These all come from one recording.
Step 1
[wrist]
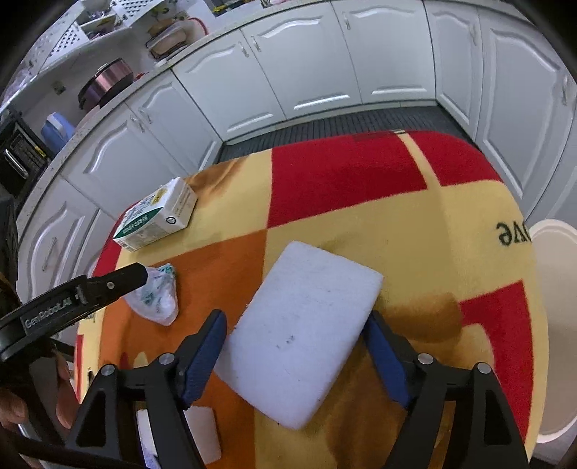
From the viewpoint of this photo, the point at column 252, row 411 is 11.1 cm away.
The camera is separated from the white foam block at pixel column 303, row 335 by 9.9 cm.
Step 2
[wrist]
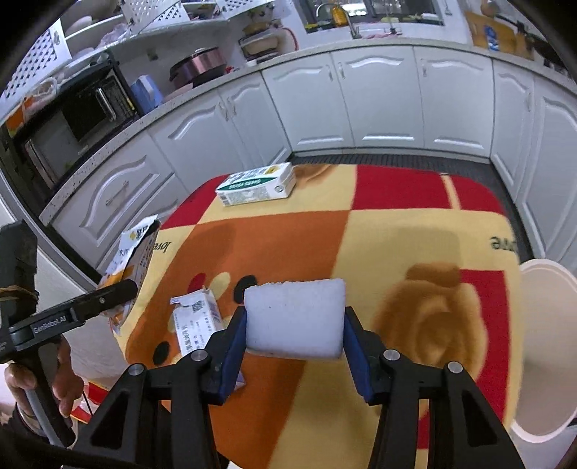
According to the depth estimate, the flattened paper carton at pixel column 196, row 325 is 19.6 cm from the camera.
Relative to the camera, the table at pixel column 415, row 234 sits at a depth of 20.2 cm.
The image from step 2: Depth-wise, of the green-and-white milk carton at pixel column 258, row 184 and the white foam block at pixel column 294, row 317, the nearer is the white foam block.
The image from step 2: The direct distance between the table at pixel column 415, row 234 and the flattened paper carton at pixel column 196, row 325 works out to 23.6 cm.
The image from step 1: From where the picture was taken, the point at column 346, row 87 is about 90.7 cm away.
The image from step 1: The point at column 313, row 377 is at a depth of 9.0 cm.
